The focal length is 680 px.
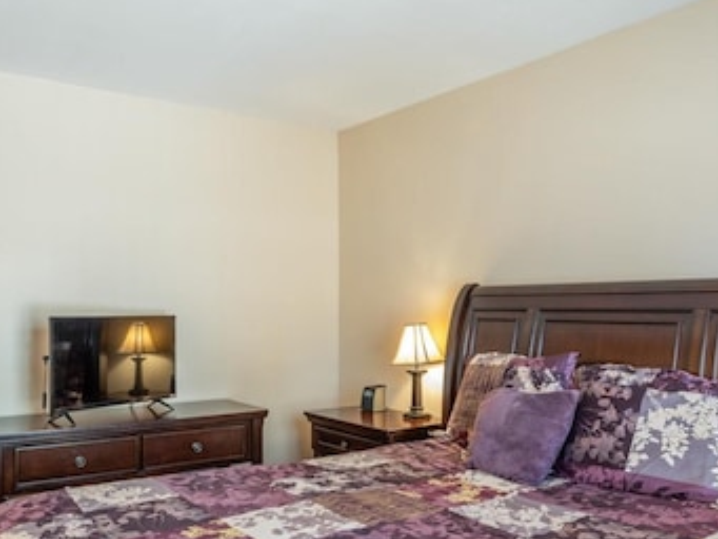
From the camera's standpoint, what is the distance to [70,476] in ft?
9.75

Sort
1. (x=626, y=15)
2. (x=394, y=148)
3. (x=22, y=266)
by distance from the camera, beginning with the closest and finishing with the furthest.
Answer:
(x=626, y=15) < (x=22, y=266) < (x=394, y=148)

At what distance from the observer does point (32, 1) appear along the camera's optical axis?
8.69 feet

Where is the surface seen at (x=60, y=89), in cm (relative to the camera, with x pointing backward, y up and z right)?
(-356, 92, -155)

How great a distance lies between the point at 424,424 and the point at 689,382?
1.46 metres

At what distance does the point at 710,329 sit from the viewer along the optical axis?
97.8 inches

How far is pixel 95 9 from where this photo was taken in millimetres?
2729

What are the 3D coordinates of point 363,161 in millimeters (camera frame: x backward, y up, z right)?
(-4459, 684, 20)

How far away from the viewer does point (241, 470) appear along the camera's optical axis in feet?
7.98

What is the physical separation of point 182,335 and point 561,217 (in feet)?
7.14

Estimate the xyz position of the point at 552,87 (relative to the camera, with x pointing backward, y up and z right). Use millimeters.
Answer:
(-3276, 827, 887)

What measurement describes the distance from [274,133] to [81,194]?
1.31 metres

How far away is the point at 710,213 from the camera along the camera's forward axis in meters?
2.68

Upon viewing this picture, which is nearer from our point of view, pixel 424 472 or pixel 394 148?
pixel 424 472

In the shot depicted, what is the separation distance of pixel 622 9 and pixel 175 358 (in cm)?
276

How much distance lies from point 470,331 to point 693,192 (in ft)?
3.76

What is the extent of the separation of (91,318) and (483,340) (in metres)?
1.91

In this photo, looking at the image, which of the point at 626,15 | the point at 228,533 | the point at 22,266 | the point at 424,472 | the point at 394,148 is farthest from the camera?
the point at 394,148

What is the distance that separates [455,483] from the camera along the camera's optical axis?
7.56ft

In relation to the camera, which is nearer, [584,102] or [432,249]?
[584,102]

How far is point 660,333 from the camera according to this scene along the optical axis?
8.61ft

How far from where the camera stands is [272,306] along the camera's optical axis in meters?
4.30

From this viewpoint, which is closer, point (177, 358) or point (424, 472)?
point (424, 472)
